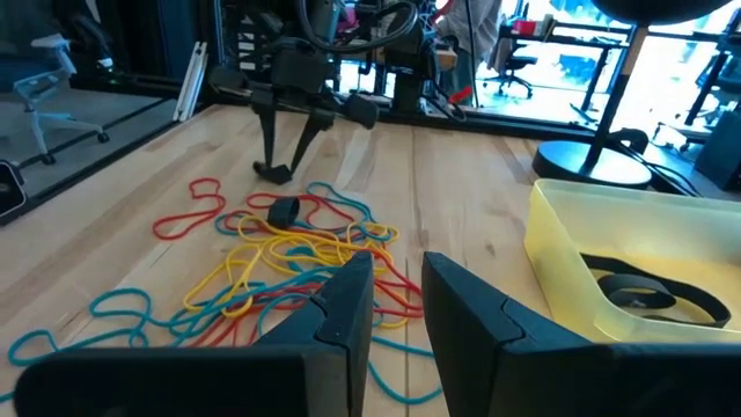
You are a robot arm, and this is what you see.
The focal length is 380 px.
The approach-axis offset between the TCP and the translucent yellow bin at (673,233) is 25.2 cm.
With respect to the fingers, the translucent yellow bin at (673,233) is located on the right.
